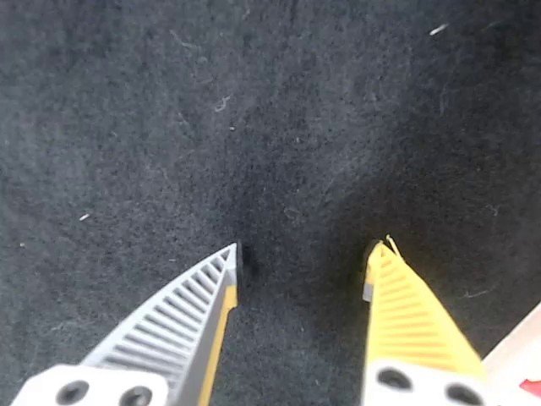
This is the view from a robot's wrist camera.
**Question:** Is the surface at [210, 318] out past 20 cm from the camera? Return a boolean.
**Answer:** false

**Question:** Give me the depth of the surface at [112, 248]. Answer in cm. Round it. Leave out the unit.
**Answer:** 14

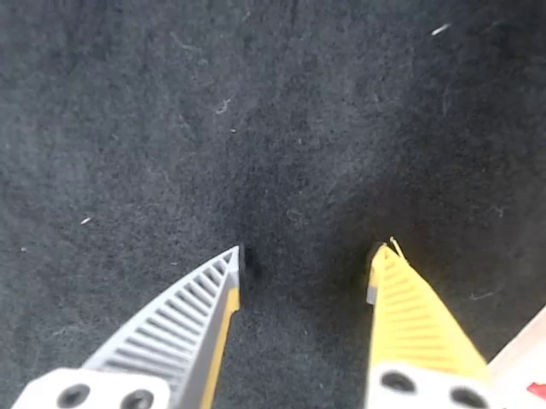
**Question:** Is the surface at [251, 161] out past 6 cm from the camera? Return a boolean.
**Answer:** true

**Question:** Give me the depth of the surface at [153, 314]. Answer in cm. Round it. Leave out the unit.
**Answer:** 10

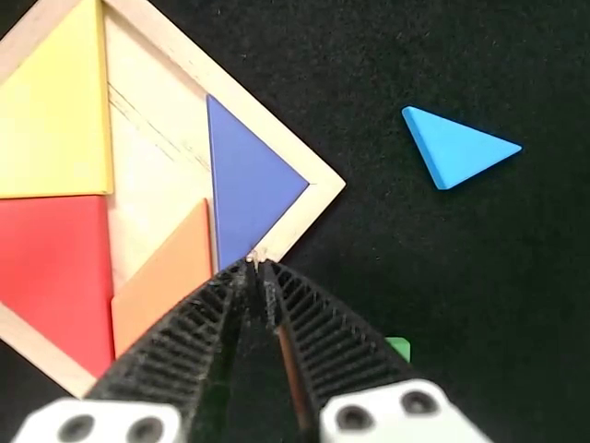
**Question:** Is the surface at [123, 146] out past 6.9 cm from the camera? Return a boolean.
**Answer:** true

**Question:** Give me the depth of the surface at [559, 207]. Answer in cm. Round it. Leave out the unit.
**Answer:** 17

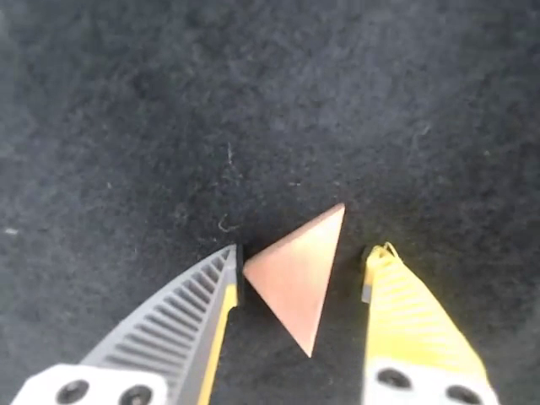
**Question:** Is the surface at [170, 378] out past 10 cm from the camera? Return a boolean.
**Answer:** false

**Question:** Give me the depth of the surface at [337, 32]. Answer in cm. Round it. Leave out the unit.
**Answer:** 10

